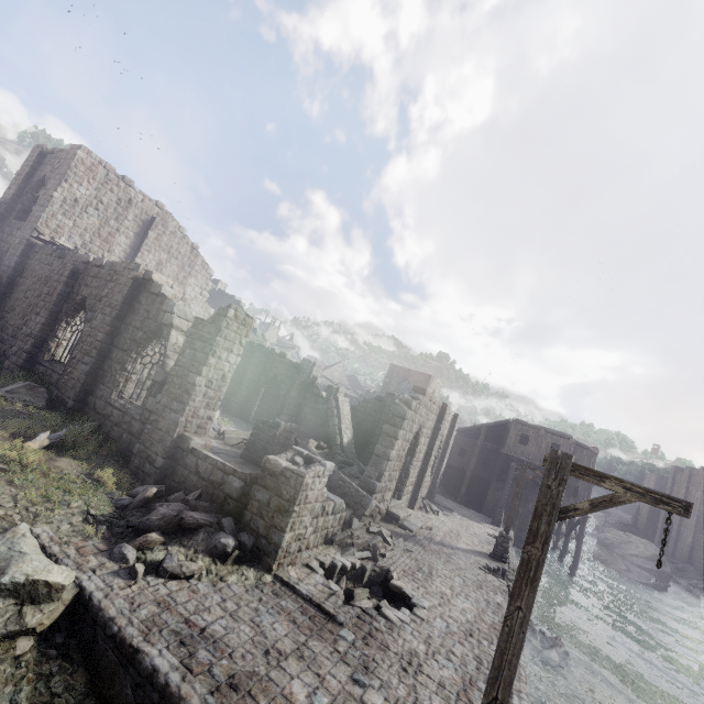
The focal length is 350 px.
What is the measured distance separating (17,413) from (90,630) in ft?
28.6

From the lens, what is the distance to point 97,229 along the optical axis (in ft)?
69.0

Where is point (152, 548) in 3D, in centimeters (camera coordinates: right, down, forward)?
(-416, 409, 734)

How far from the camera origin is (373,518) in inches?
525

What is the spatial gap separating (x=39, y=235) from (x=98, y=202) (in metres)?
4.49

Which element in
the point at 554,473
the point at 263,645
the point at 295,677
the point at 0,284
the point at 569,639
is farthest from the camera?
the point at 0,284

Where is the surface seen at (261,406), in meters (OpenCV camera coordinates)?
(-7.15, 4.29, 27.73)

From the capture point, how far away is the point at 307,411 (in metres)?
25.7

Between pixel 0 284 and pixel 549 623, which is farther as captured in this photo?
pixel 0 284

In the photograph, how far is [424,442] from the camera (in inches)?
795

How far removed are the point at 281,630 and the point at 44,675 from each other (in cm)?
350

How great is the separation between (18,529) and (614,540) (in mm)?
56725

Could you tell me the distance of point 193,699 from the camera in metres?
4.61

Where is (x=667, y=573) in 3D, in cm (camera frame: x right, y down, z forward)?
(3360, 2363, 3753)

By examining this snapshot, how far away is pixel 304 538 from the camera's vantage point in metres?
9.30

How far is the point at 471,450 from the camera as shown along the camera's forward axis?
3581 cm

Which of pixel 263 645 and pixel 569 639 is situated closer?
pixel 263 645

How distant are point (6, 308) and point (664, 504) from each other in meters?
25.4

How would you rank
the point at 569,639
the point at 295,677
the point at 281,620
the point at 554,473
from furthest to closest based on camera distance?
the point at 569,639, the point at 281,620, the point at 295,677, the point at 554,473

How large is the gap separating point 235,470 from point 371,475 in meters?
6.75

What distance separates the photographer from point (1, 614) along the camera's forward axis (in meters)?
4.96

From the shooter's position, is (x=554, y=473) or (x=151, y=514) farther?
(x=151, y=514)

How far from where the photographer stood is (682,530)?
156 ft
